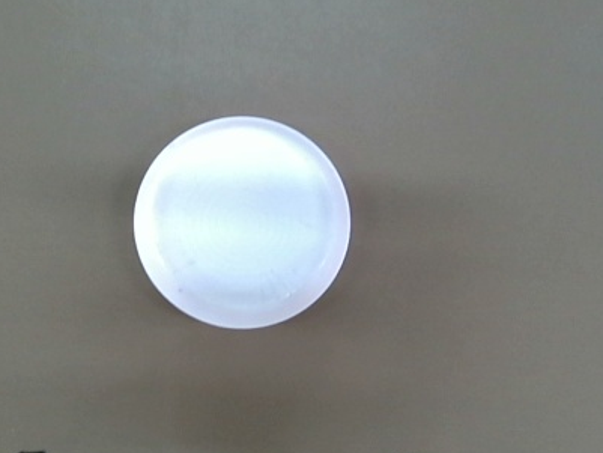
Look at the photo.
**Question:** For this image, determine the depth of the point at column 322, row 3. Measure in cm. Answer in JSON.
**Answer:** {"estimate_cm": 48.1}

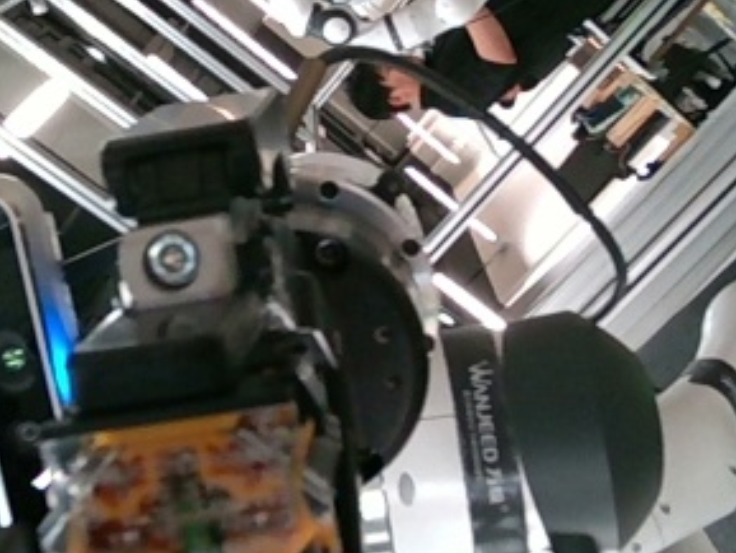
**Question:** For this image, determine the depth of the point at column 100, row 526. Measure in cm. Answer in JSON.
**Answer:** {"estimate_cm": 14.3}

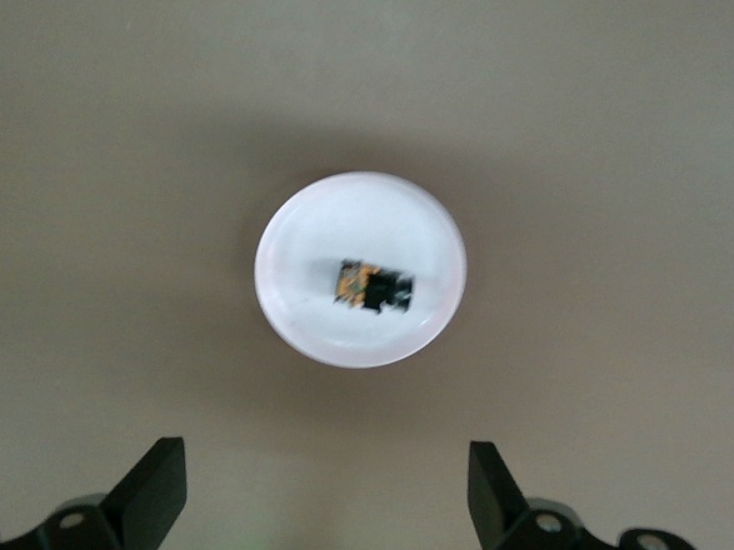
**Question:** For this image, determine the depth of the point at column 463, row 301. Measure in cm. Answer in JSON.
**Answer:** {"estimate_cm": 46.1}

